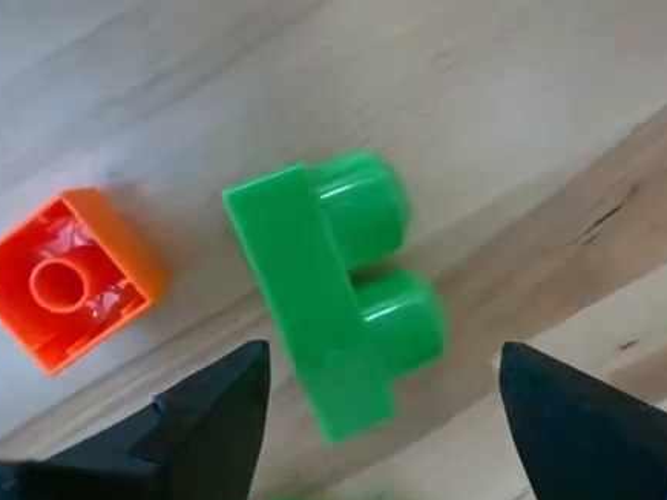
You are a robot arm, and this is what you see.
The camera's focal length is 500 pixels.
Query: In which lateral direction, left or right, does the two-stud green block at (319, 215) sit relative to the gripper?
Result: left
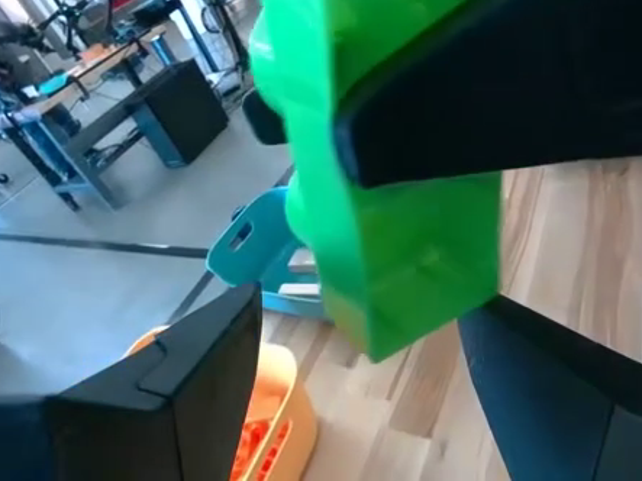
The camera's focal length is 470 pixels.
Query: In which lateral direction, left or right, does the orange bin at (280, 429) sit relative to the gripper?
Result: left
